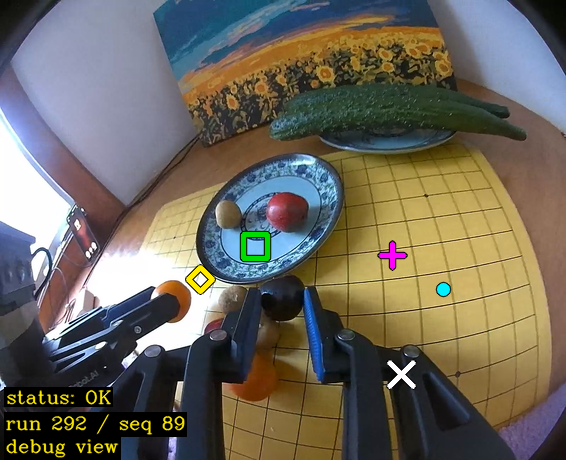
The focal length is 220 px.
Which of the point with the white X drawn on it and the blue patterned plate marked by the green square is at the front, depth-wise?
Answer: the point with the white X drawn on it
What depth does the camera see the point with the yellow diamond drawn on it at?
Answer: around 0.20 m
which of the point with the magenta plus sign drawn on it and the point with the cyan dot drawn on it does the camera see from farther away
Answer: the point with the magenta plus sign drawn on it
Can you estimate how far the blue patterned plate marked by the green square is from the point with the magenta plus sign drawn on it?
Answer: around 0.11 m
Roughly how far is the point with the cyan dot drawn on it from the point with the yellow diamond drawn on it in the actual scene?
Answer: around 0.20 m
